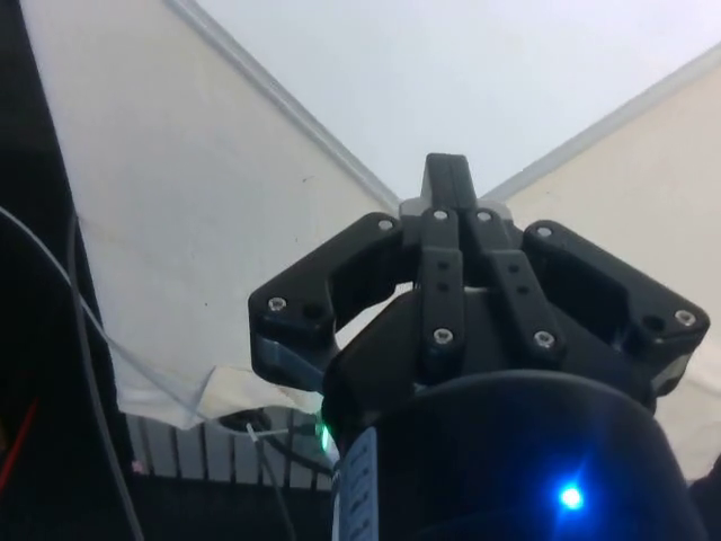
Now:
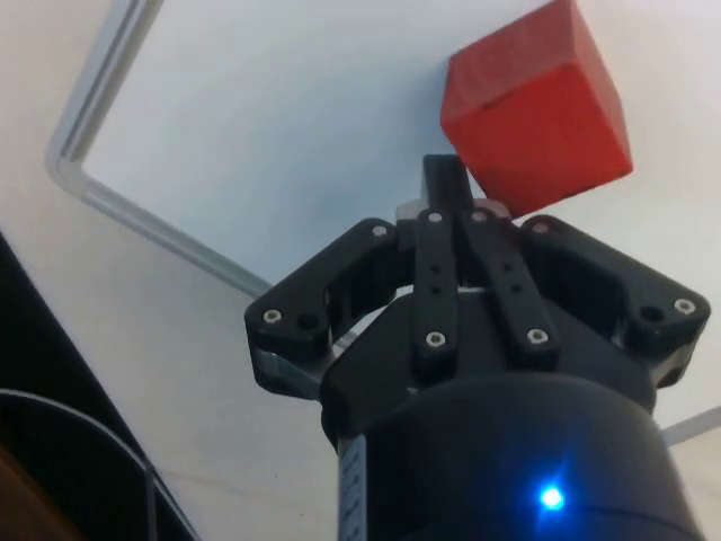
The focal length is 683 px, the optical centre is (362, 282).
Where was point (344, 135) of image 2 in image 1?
out of view
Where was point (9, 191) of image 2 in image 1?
out of view
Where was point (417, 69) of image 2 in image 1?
out of view
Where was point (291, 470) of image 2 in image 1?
[207, 251]
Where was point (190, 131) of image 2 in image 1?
out of view
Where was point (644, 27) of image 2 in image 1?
out of view
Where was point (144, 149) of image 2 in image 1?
out of view
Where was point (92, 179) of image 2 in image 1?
out of view
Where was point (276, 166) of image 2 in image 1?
out of view
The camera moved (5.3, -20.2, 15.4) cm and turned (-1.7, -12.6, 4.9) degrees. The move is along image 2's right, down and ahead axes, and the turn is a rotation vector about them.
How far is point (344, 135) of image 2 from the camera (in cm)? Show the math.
Match in image 1: out of view, so can't triangulate
Estimated depth ≈ 31.9 cm
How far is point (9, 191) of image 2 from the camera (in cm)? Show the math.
Match in image 1: out of view, so can't triangulate
Estimated depth ≈ 38.2 cm
